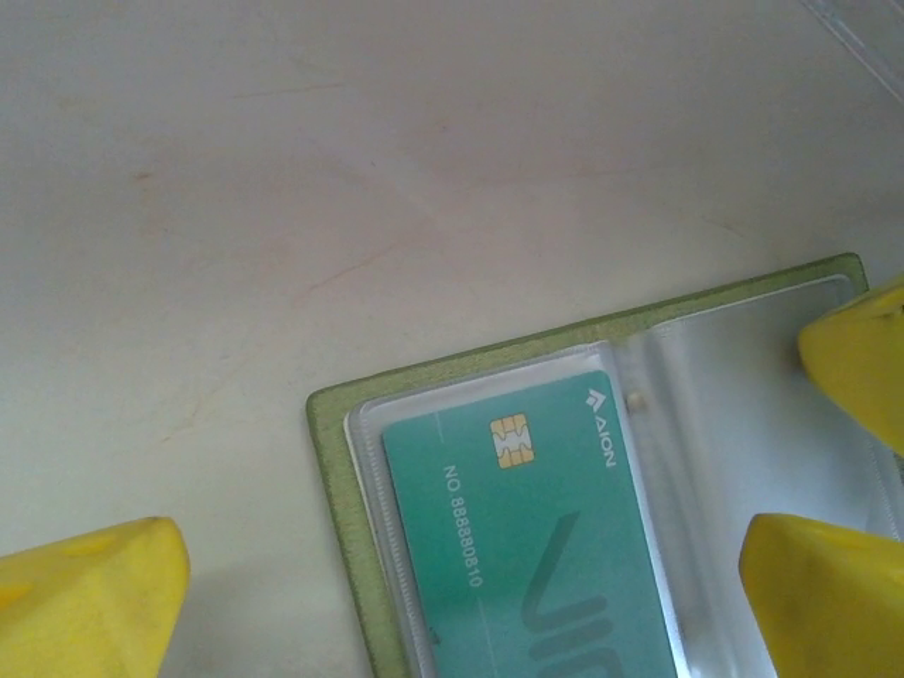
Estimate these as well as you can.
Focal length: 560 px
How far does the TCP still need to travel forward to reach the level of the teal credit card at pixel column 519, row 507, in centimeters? 2.7 centimeters
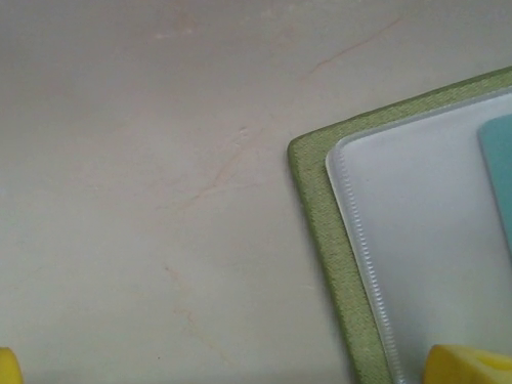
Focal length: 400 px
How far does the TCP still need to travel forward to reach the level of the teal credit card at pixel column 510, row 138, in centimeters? 2.8 centimeters
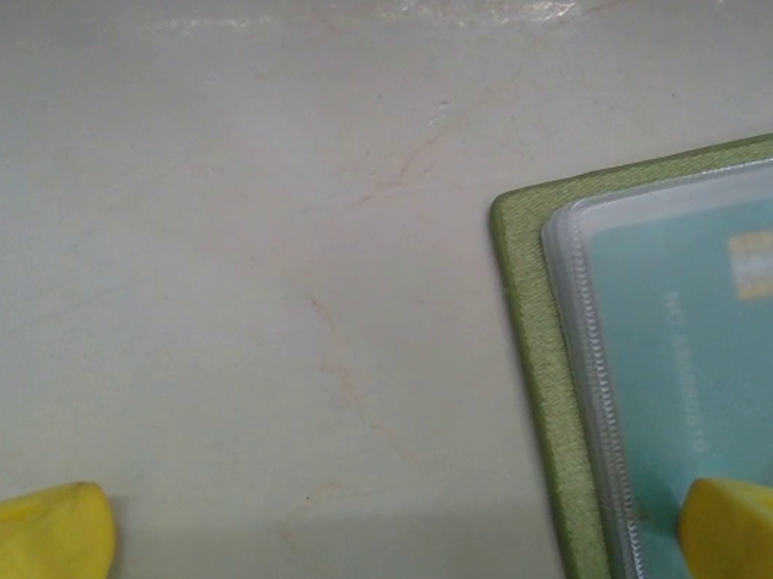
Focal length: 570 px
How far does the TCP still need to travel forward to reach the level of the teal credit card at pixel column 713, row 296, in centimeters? 1.8 centimeters
